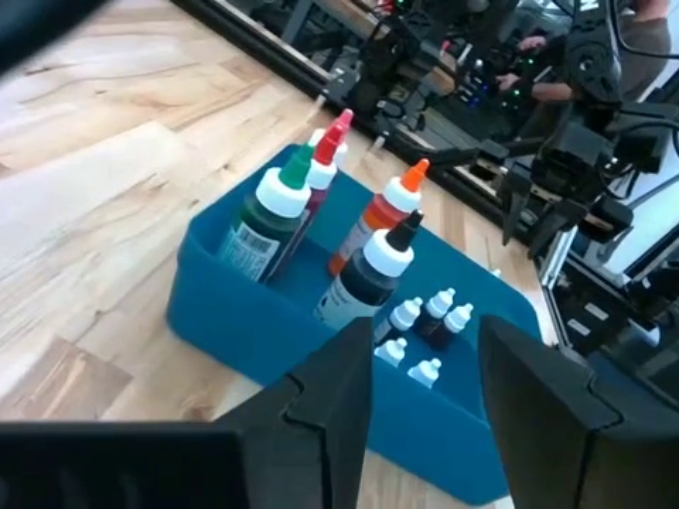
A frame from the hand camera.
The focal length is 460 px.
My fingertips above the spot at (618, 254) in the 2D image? no
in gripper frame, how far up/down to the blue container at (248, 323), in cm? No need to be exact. down by 6
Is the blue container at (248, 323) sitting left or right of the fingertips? left
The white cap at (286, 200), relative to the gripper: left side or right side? left
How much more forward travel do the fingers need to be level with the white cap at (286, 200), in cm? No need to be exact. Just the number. 15
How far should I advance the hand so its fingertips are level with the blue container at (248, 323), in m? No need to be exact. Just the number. 0.13
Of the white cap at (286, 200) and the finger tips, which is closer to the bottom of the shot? the finger tips
